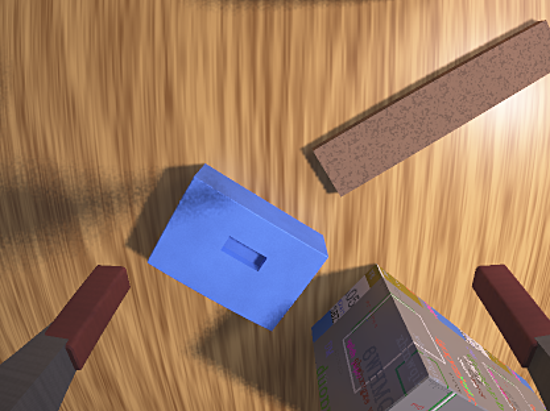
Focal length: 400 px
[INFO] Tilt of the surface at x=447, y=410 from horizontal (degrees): 0 deg
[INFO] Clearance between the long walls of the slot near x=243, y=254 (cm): 1.1 centimetres
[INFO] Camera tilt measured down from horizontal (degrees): 72 deg
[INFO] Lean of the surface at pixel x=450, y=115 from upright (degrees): 90 deg
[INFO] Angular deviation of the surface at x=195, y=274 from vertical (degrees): 90 deg
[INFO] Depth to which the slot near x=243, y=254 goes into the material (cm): 0.7 centimetres
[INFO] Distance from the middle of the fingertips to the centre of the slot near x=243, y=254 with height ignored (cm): 5.3 centimetres
